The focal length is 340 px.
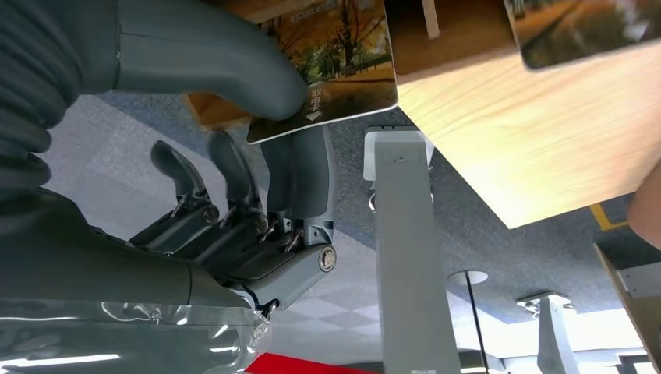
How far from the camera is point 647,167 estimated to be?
36.5 centimetres

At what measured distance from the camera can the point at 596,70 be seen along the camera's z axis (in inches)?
10.80

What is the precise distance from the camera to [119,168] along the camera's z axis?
1556 mm

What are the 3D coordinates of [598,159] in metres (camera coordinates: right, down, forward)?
(0.288, -0.035, 0.356)

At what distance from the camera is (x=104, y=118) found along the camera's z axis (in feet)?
4.354

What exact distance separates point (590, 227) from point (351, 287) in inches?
64.76

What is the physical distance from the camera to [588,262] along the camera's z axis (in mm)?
2361

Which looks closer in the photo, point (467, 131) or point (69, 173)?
point (467, 131)

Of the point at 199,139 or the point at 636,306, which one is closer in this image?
the point at 199,139

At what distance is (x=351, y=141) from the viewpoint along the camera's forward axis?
143.3cm

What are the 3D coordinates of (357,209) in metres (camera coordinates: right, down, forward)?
(0.154, 0.102, 1.852)

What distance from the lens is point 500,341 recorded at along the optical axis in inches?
166.24

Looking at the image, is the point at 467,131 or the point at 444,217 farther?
the point at 444,217

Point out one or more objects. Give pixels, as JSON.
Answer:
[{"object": "card", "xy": [347, 51]}]

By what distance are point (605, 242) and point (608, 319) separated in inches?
76.44

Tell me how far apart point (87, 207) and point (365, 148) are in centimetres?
153.2

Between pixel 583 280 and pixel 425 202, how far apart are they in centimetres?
225.1

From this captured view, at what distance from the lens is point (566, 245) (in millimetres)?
2175
